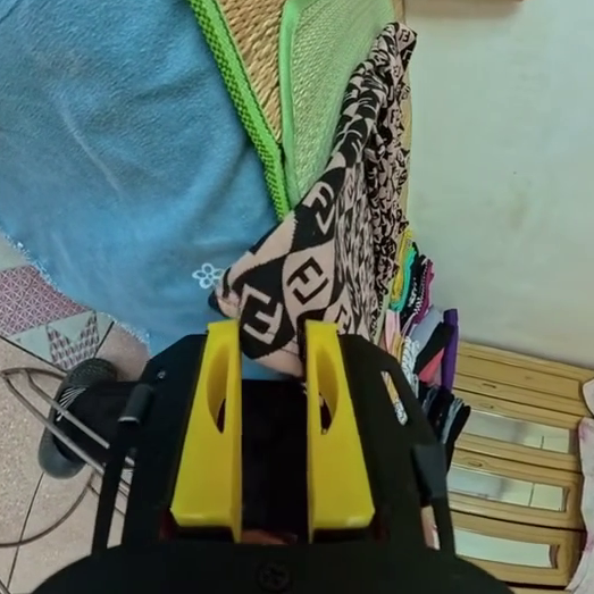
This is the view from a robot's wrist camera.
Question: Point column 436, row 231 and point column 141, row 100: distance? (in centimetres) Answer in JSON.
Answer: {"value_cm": 160}

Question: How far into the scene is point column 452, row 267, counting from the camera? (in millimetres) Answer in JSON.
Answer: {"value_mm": 1674}

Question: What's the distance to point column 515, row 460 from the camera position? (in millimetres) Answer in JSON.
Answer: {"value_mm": 1767}

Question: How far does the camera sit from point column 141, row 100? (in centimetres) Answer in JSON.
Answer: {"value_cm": 11}

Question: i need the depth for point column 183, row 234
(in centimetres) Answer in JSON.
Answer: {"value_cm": 18}

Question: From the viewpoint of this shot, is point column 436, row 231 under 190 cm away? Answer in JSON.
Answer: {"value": true}

